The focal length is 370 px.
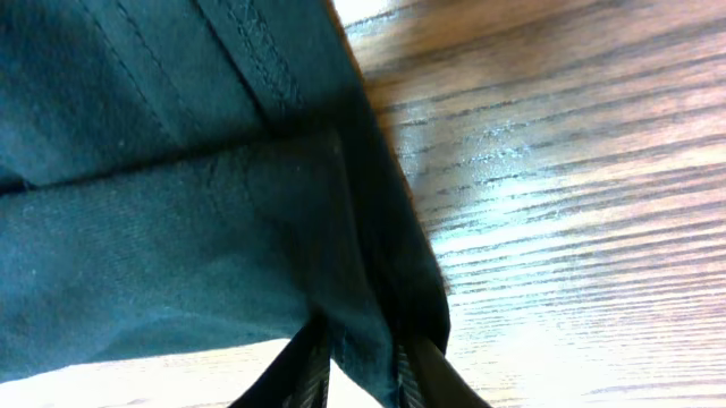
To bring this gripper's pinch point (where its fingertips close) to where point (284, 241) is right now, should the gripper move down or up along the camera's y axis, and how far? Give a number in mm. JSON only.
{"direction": "up", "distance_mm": 25}

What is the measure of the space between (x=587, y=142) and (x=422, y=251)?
0.046m

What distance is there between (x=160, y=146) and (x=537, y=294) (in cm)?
11.0

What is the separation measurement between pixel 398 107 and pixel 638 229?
0.066 m

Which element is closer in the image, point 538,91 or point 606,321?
point 538,91

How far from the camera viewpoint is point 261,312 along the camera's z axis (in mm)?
112

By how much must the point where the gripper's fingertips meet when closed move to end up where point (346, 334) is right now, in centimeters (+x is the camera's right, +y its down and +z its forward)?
(-0.4, 0.3, 1.0)

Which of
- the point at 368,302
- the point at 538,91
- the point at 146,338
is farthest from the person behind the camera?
the point at 146,338

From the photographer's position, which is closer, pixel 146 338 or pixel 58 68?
pixel 58 68

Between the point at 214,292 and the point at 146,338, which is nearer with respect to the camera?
the point at 214,292

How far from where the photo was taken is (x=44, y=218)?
0.099 metres

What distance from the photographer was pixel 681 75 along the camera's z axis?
6.7 cm

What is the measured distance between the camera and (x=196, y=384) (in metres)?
0.183

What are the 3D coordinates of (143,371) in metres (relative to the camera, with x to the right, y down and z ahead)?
(-0.106, 0.083, 0.179)

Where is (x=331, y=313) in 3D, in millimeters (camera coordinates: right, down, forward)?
(-8, 31, 103)

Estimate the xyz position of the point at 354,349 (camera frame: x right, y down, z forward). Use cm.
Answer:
(-0.2, 4.3, 10.7)

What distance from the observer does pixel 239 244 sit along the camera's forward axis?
9.6 centimetres

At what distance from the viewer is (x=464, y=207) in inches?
3.66

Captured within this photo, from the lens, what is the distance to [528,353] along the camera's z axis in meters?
0.128

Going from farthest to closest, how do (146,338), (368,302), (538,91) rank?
(146,338) > (368,302) > (538,91)

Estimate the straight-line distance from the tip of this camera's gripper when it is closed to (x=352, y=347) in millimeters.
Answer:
14

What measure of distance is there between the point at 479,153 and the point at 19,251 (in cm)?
13.2

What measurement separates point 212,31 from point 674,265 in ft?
0.405

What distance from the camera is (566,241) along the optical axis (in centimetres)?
9.5

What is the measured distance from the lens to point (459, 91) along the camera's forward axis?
0.246 ft

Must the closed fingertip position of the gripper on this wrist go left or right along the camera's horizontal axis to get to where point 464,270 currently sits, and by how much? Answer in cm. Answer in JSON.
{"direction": "right", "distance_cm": 3.1}

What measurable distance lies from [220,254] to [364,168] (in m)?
0.046
